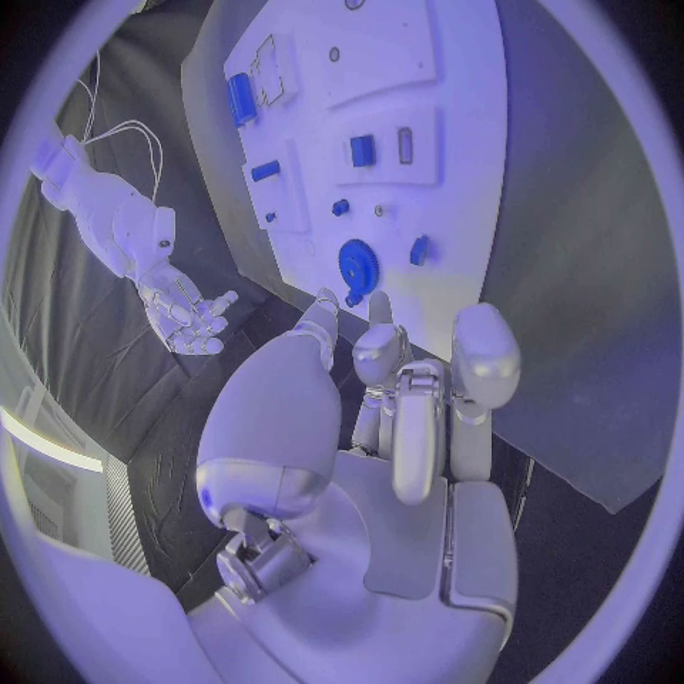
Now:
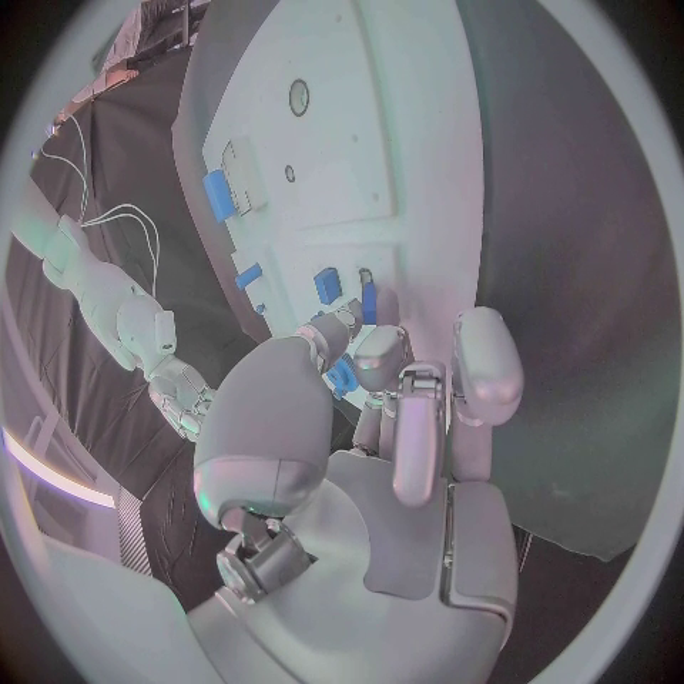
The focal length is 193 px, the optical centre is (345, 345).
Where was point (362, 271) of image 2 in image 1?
[402, 131]
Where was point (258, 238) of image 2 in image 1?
[280, 135]
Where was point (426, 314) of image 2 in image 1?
[460, 172]
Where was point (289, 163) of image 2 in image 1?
[336, 45]
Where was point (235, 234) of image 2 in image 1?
[250, 142]
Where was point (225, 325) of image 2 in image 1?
[220, 274]
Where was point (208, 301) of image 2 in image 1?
[203, 247]
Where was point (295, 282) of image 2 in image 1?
[318, 172]
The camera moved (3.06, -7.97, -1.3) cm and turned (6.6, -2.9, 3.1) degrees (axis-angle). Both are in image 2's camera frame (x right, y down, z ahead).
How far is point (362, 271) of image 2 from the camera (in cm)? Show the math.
Same point in image 1: (402, 131)
Lens distortion: too large to triangulate
Depth ≈ 13.8 cm
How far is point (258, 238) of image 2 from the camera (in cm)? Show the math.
Same point in image 1: (280, 135)
Lens distortion: too large to triangulate
Depth ≈ 23.5 cm
